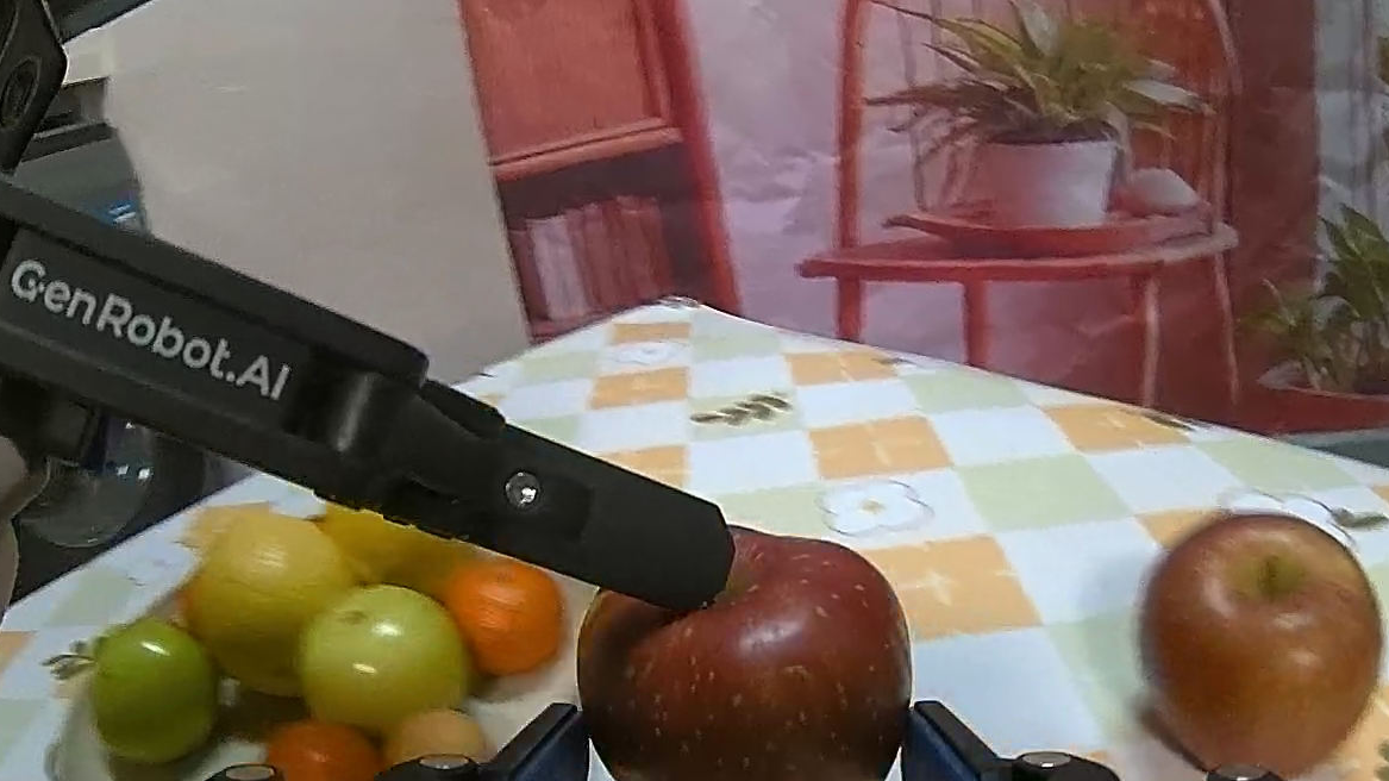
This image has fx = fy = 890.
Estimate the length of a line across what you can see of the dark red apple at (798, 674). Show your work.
Physical span ≈ 5.1 cm
Edge pixels: (606, 764), (906, 625)
Apparent span = √((906 - 606)² + (764 - 625)²) = 331 px
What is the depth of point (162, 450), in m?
1.03
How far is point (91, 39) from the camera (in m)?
0.92
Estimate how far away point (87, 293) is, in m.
0.08
